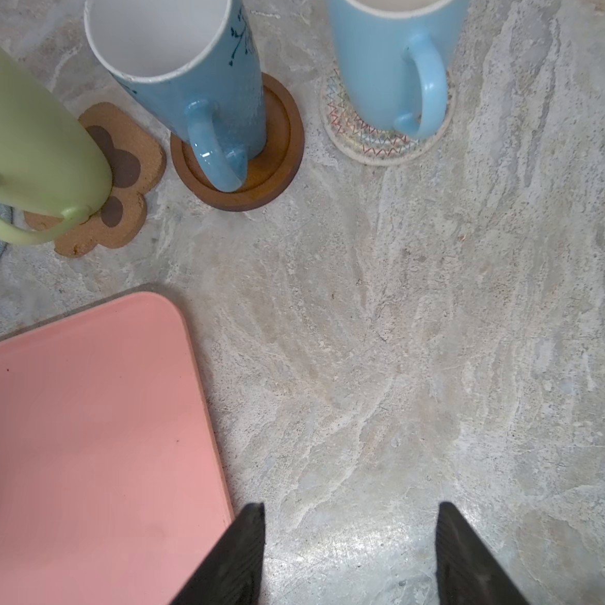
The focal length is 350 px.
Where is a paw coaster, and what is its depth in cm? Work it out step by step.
Location: (134, 154)
Opposite edges: (101, 244), (127, 116)
Size in pixels = sqrt((127 - 101)^2 + (244 - 116)^2) = 131 px
Real size ≈ 10.6 cm
Depth = focal length * real size / size in pixels = 350 * 10.6 / 131 = 28.3 cm
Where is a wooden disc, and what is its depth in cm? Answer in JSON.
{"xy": [272, 169], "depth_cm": 27.6}
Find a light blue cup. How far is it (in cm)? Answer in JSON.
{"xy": [172, 42], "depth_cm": 22.2}
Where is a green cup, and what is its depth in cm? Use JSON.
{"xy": [27, 145], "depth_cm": 21.2}
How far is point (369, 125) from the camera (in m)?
0.276
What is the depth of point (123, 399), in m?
0.277
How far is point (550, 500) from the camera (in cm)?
24.4
